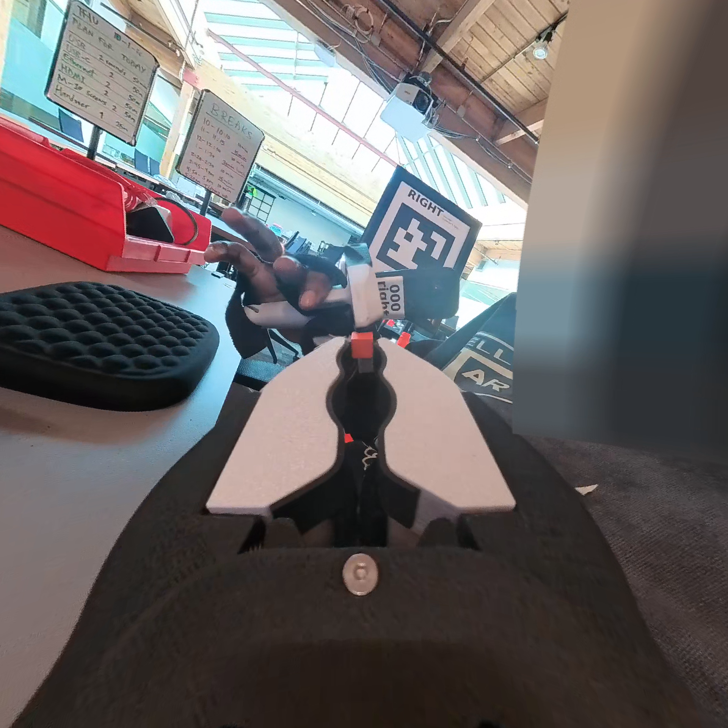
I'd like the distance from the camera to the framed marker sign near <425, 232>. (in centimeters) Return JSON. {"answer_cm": 70.0}
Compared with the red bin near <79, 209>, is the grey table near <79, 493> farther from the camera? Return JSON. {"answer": false}
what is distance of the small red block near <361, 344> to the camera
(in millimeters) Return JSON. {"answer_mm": 130}
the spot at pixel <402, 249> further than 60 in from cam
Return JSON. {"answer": false}
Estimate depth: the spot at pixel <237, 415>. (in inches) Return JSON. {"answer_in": 3.4}
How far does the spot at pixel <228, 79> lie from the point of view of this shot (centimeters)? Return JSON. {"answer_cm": 494.7}
